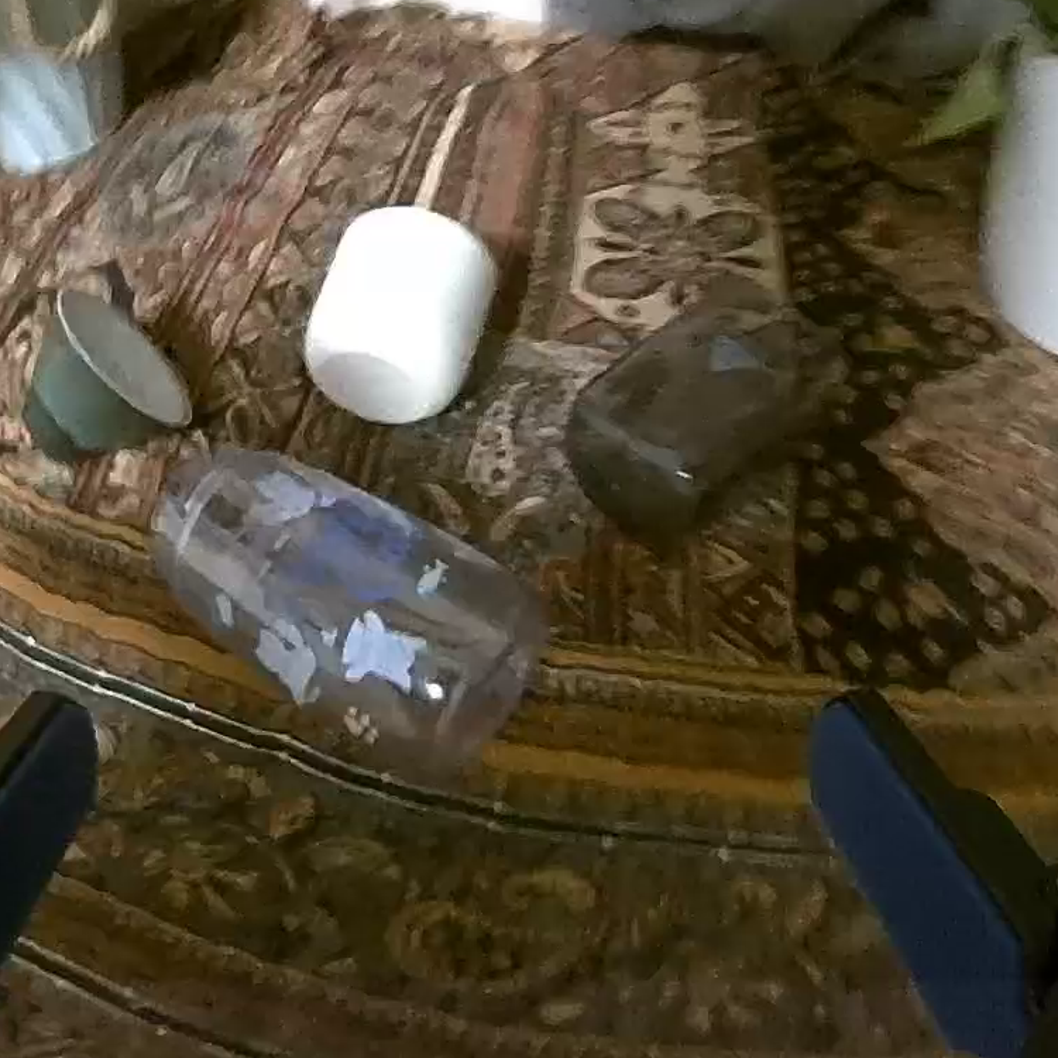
Operator: Answer true or false: the white cup at 399,311 is to the right of the small green cup at 102,375.
Robot: True.
Operator: Which edge of the photo, right or left, is the small green cup at 102,375 farther from?
Robot: Right.
